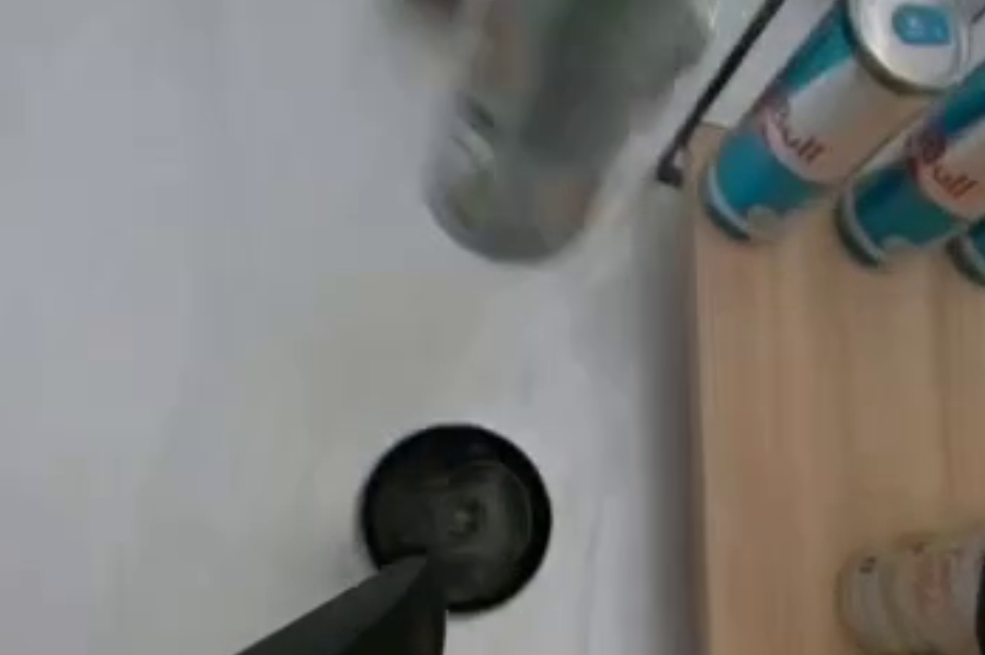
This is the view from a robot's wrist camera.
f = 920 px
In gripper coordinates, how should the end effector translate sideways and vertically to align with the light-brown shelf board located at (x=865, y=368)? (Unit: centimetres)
11cm right / 6cm down
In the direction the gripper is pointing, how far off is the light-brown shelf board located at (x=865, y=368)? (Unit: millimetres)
~342mm
